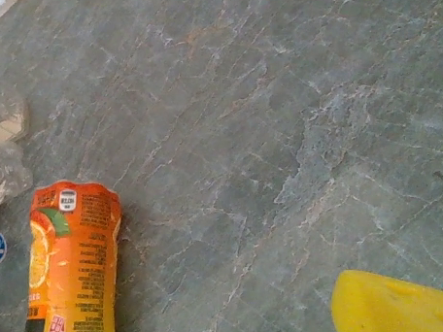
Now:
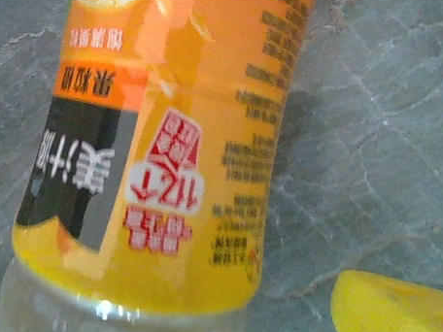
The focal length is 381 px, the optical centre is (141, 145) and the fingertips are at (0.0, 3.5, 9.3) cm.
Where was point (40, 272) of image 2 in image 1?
out of view
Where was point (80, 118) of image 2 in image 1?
[31, 325]
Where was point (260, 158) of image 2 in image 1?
[91, 325]
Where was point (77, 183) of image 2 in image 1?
out of view
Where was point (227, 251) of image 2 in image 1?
out of view
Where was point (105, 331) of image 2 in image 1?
out of view
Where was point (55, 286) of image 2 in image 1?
out of view
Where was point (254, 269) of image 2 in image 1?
out of view
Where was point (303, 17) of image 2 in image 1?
[98, 273]
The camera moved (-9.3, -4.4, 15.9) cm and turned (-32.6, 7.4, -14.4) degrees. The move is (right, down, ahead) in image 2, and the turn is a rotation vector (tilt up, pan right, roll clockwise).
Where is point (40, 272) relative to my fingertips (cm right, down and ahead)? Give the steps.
Same point in image 1: out of view, so can't triangulate
Estimated depth ≈ 7.6 cm
Right of the camera = (x − centre x) × depth ÷ focal length = (40 − 141) × 7.6 ÷ 381 = -2.0 cm
Down from the camera = (y − centre y) × depth ÷ focal length = (272 − 145) × 7.6 ÷ 381 = 2.5 cm
Offset = (right, down, depth) − fingertips = (-2.0, 2.5, 7.6) − (0.0, 3.5, 9.3) = (-2.0, -1.0, -1.7) cm
Would the fingertips close on that exact spot? maybe
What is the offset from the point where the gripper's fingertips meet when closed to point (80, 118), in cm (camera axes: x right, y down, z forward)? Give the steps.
Same point in image 1: (31, 325)
Lens distortion: small
With the camera's turn undone = (31, 325) rotated by (32.6, -7.4, 14.4) degrees = (-29, 63)
Disparity in x = -29 − 80 = -109 px
Pixels from centre = -29 − 141 = -170 px
Depth = (focal length × move right − pixels from centre × move ahead) ÷ disparity = (381 × (-9.3) − (-170) × 15.9) ÷ (-109) = (-3543.3 − (-2703)) ÷ (-109) = -840.3 ÷ (-109) = 7.7 cm
Right of the camera = (x − centre x) × depth ÷ focal length = (80 − 141) × 7.7 ÷ 381 = -1.2 cm
Down from the camera = (y − centre y) × depth ÷ focal length = (118 − 145) × 7.7 ÷ 381 = -0.5 cm
Offset = (right, down, depth) − fingertips = (-1.2, -0.5, 7.7) − (0.0, 3.5, 9.3) = (-1.2, -4.0, -1.6) cm
Would the fingertips close on that exact spot? no
